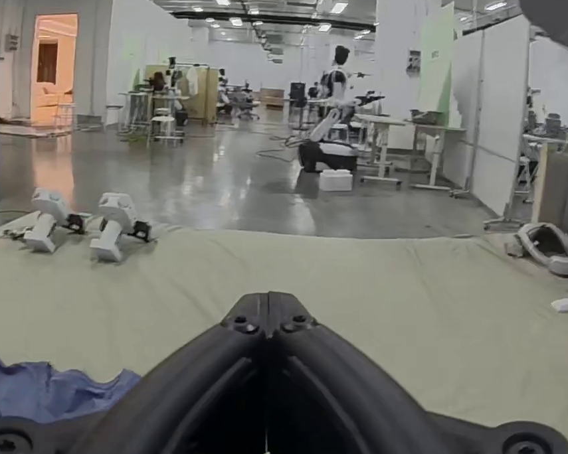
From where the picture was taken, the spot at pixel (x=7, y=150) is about 4.228 metres away.
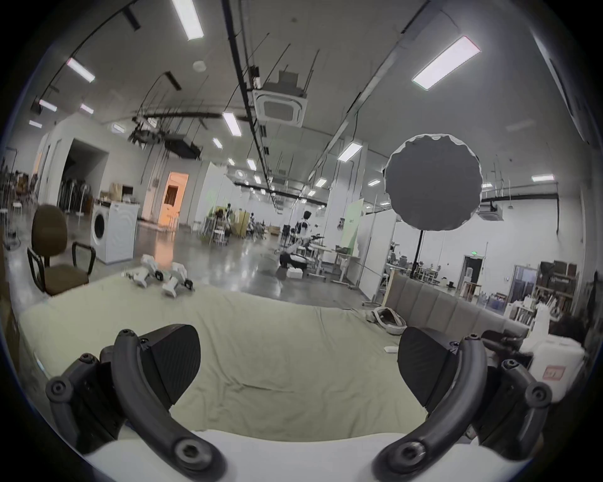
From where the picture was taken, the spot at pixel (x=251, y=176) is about 7.731 metres away.
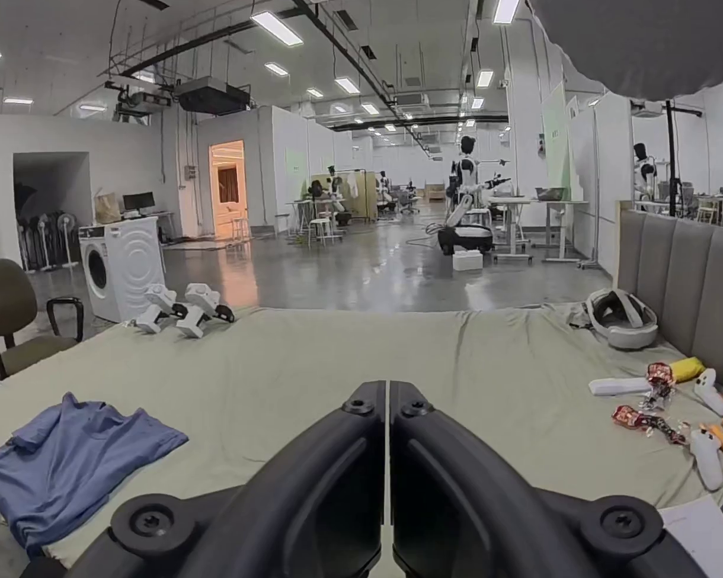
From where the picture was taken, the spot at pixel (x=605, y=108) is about 2.267 metres away.
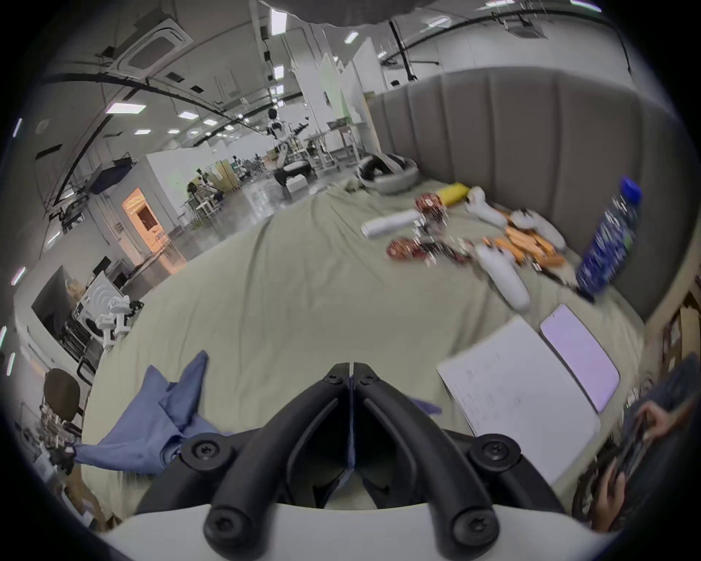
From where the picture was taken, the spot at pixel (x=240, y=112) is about 4.716 metres away.
